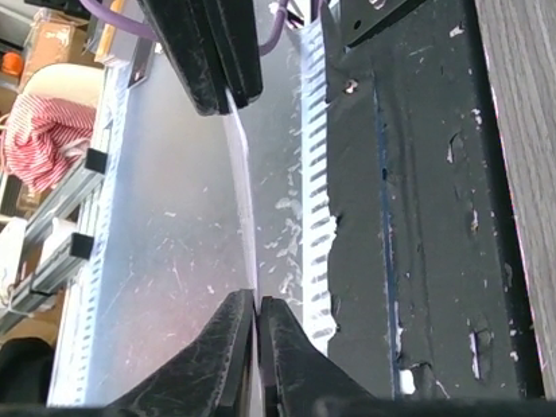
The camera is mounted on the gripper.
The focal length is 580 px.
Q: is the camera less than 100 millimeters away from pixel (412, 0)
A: No.
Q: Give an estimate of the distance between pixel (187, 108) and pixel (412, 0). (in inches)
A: Looks like 11.5 inches.
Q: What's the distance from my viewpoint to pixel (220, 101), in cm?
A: About 11.1 centimeters from the camera.
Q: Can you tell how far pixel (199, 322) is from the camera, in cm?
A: Estimated at 43.0 centimeters.
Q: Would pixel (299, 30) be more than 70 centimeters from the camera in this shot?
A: No.
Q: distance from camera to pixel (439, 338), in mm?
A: That's 257 millimeters.
